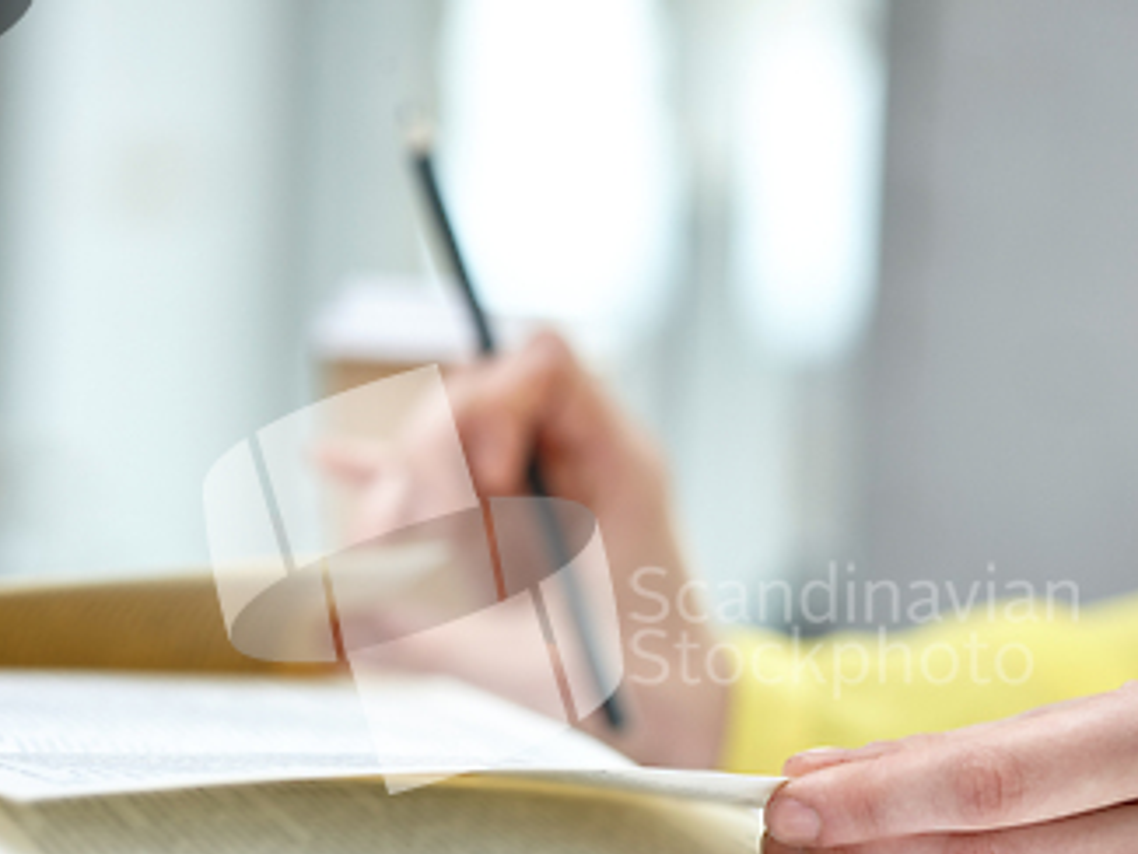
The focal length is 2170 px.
- i need the depth for the pencil
Use cm. Round it.
= 64
